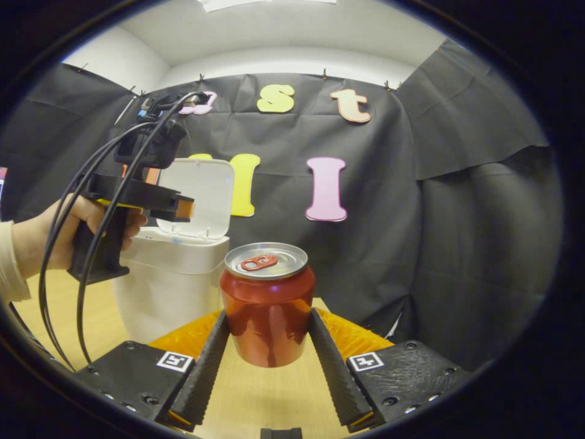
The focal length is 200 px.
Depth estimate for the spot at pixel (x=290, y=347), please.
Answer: 11.1 centimeters.
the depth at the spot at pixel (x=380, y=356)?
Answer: 6.0 centimeters.
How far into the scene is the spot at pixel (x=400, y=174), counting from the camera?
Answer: 76.7 centimeters.
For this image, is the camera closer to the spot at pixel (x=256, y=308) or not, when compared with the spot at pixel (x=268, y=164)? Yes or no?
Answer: Yes.
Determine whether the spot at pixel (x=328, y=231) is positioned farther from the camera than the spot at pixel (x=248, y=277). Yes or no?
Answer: Yes.
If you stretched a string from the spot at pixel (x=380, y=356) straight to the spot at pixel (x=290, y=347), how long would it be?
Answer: 7.3 centimeters.
